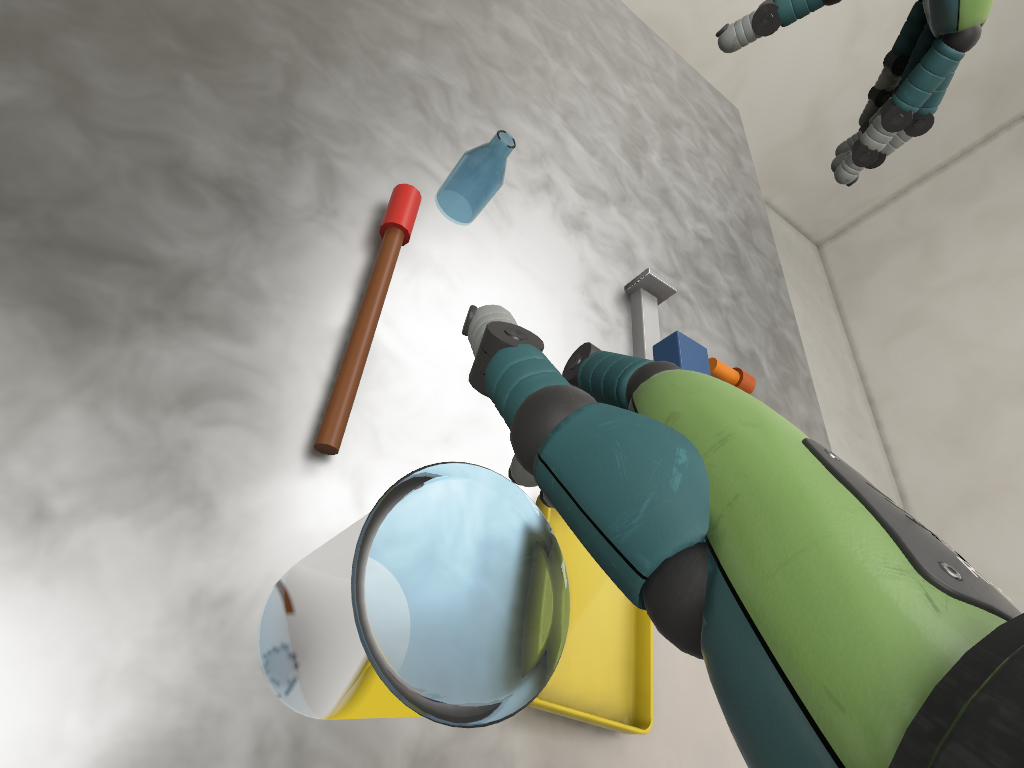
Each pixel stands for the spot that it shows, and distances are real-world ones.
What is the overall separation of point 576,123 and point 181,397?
0.655m

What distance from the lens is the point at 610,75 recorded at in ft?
3.080

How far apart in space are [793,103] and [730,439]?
4.009 meters

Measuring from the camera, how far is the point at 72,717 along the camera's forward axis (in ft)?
0.794

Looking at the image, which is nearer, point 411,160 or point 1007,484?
point 411,160

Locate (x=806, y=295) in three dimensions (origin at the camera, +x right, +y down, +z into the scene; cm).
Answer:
(188.4, -56.6, 358.3)

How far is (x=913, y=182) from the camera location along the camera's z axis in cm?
369.5

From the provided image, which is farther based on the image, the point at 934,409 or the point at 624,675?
the point at 934,409

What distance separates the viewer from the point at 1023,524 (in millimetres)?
2559

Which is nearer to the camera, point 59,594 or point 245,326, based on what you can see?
point 59,594

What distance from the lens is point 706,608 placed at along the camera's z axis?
0.085m

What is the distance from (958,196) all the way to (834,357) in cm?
125.9

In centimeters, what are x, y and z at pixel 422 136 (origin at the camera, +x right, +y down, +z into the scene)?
(-9.0, -25.0, 56.6)

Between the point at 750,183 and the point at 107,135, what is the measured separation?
1085mm

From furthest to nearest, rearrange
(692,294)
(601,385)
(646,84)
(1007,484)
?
(1007,484) > (646,84) > (692,294) > (601,385)

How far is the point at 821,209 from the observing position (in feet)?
12.864

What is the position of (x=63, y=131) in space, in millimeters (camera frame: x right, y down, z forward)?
(-283, -159, 353)

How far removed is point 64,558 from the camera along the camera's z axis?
0.264 metres

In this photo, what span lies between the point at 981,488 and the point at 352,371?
3.417 m

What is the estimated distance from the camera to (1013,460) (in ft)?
8.802

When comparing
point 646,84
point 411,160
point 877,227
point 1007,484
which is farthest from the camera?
point 877,227

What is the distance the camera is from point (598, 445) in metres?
0.108

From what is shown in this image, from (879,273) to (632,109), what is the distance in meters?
3.524
